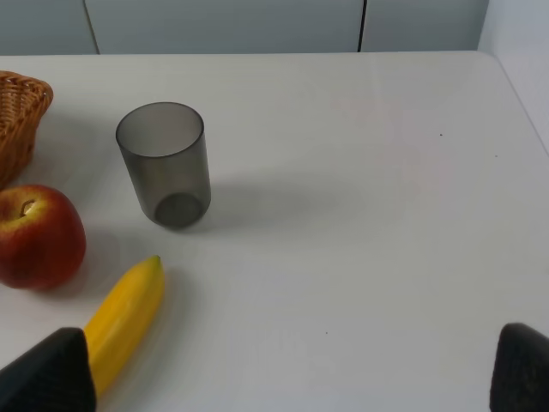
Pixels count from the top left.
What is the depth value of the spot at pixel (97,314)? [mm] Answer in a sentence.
From the lens, the spot at pixel (97,314) is about 373 mm away.
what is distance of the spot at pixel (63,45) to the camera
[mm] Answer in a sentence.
Measured from the camera, the spot at pixel (63,45) is 713 mm away.
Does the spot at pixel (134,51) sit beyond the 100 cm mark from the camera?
no
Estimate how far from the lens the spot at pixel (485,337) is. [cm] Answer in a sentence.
The spot at pixel (485,337) has a depth from the camera of 39.5 cm.
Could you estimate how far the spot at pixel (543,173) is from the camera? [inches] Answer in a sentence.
The spot at pixel (543,173) lies at roughly 20.0 in from the camera.
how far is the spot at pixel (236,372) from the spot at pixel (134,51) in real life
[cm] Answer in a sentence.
The Euclidean distance from the spot at pixel (134,51) to the spot at pixel (236,372) measures 50.4 cm.
